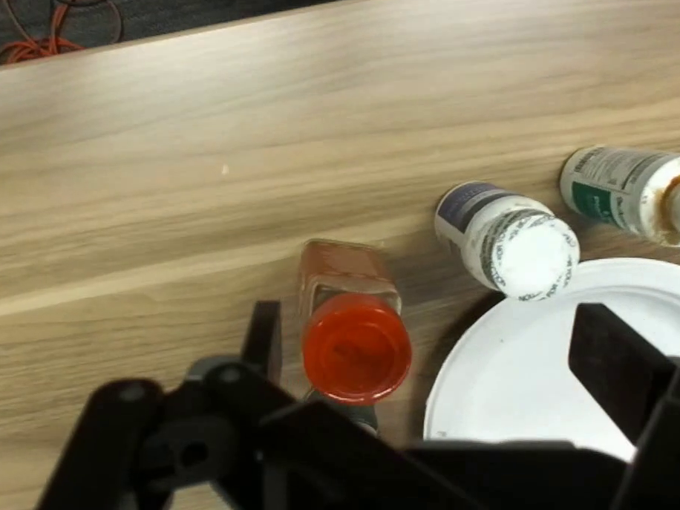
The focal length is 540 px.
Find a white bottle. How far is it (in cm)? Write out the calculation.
Position in the image: (658, 193)
Edge pixels: (652, 240), (661, 152)
Size in the image = sqrt((661 - 652)^2 + (240 - 152)^2) = 88 px
Physical size: about 4.0 cm
Distance from the camera = focal length * physical size / size in the image = 540 * 4.0 / 88 = 24.5 cm
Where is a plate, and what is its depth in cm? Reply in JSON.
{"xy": [509, 396], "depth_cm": 34.5}
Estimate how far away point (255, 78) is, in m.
0.292
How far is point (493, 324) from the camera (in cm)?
31.1
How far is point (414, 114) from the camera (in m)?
0.301
